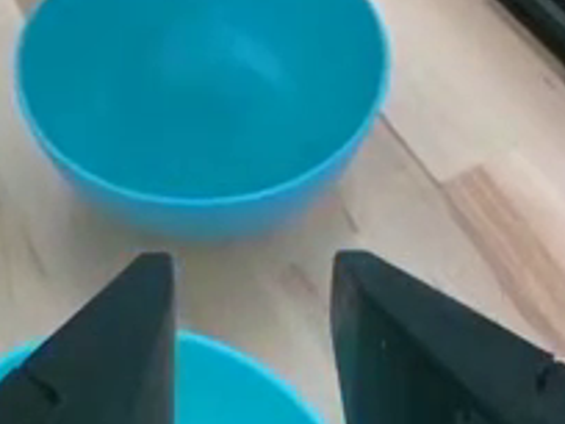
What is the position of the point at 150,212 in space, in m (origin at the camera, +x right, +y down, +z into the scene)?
(-0.050, 0.000, 0.336)

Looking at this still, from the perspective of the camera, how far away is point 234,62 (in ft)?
1.380

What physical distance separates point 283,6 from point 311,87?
39mm

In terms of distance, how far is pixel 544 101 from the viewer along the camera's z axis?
17.71 inches

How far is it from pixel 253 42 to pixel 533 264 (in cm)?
15.6

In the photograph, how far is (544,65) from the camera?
1.517ft

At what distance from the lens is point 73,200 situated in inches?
15.94

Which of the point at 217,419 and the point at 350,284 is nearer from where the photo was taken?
the point at 350,284

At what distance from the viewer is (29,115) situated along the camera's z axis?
0.341 meters

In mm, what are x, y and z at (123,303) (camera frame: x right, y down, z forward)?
(-16, 9, 88)

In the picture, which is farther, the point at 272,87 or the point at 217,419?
the point at 272,87

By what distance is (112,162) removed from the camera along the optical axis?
1.297ft

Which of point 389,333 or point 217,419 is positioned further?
point 217,419

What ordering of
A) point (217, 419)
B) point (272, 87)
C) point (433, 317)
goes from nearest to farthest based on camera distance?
point (433, 317)
point (217, 419)
point (272, 87)

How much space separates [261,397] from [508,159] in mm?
196

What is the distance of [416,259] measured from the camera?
1.311 ft

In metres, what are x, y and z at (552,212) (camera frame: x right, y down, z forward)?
(0.117, -0.001, 0.416)

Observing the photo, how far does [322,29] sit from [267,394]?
0.173m

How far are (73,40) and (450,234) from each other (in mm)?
185

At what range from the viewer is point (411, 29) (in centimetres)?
47.3

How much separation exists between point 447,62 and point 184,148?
0.471 feet

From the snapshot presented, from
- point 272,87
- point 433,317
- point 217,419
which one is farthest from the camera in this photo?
point 272,87

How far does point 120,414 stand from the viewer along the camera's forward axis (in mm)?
66
